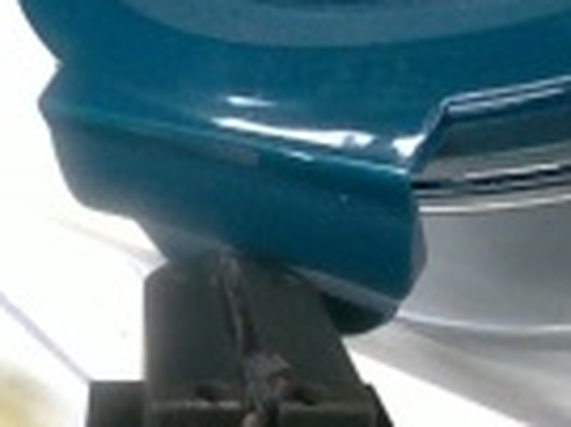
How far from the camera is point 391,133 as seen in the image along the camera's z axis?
95 mm

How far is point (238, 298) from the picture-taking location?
108mm

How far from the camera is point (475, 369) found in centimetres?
35.3

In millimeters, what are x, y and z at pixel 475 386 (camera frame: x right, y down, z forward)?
(68, 64, 349)

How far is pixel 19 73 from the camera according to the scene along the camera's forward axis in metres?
0.24

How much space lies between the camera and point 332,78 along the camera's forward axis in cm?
10.6

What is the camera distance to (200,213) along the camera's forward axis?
12.6 centimetres

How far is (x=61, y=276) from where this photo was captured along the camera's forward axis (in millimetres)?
482

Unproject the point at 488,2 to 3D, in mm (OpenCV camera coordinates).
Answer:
(20, -22, 103)

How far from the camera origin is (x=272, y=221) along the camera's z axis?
11.4 centimetres

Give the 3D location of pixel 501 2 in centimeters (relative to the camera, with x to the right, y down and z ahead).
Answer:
(2.2, -2.2, 10.2)

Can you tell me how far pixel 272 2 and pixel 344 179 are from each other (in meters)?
0.04

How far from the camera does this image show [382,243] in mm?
100
